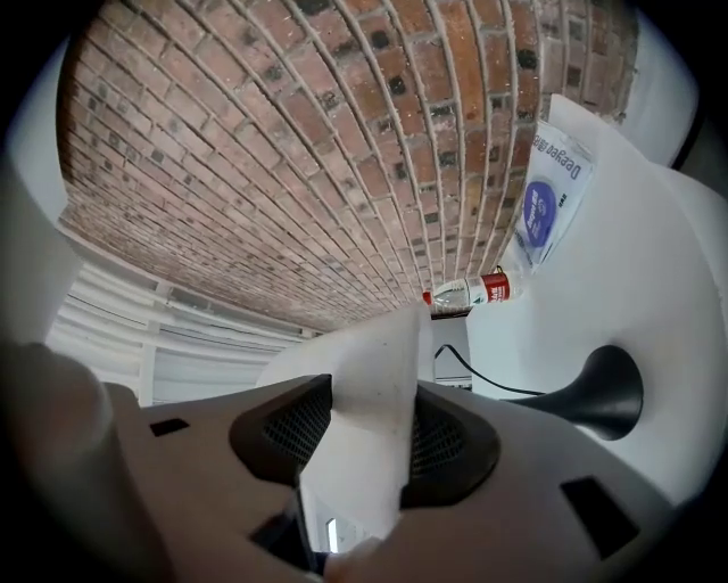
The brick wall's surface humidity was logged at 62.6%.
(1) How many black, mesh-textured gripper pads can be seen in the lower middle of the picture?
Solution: Two pads
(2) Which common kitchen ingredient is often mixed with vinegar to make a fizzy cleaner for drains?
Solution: Baking soda is often mixed with vinegar for this.
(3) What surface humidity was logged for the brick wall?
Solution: The brick wall's surface humidity was logged at 62.6%.
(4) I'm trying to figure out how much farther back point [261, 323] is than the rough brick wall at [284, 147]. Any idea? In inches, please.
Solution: 48.7 in
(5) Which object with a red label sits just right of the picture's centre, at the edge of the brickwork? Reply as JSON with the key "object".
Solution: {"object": "plastic bottle"}
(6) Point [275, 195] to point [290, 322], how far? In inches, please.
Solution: 67.2 in
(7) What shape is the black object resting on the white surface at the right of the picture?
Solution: It is flared like a trumpet bell, wide and round at one end and narrow at the other.
